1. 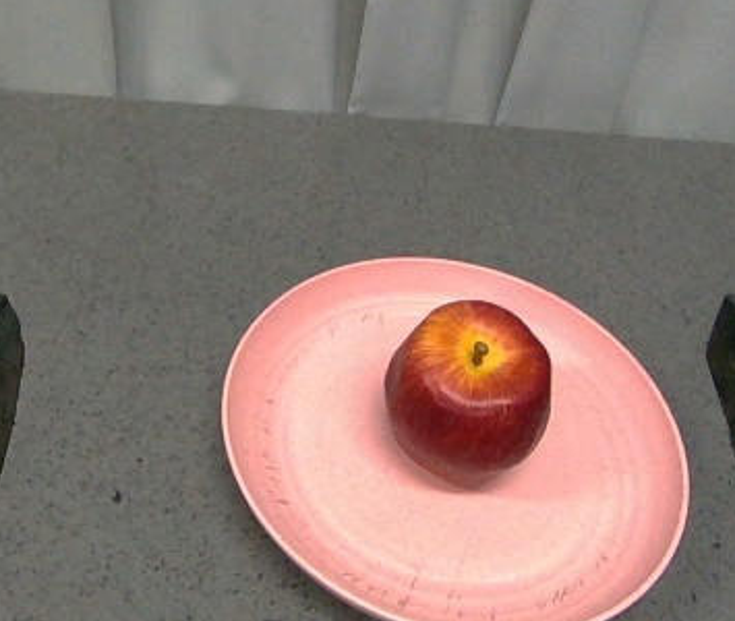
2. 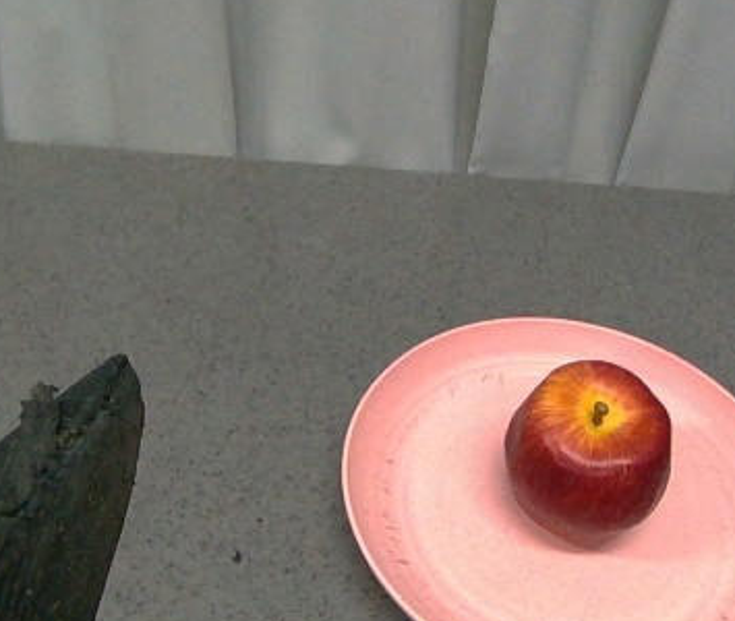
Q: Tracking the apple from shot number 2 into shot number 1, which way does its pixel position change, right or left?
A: left
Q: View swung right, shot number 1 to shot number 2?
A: no
